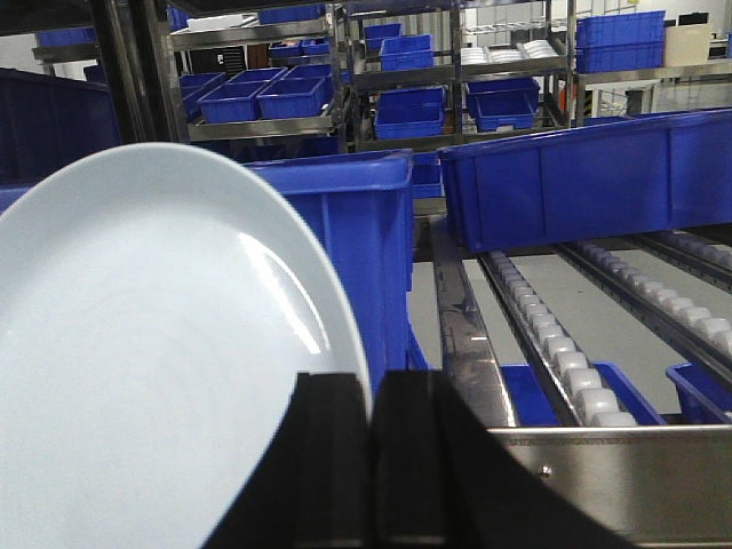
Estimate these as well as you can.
Which is farther away in this picture, the spot at (70, 292) or the spot at (547, 170)?
the spot at (547, 170)

Which is farther away in this picture, the plate at (149, 378) or the spot at (677, 341)?
the spot at (677, 341)

Which is farther away in this picture, the spot at (591, 524) or the spot at (168, 260)?
the spot at (168, 260)

Which is farther away in this picture, the spot at (101, 159) or the spot at (318, 375)?
the spot at (101, 159)

How far apart, point to point, are the plate at (149, 378) and the spot at (677, 341)?
532 mm

Based on this photo, what's the distance between the spot at (168, 260) and the spot at (591, 524)?
135 mm

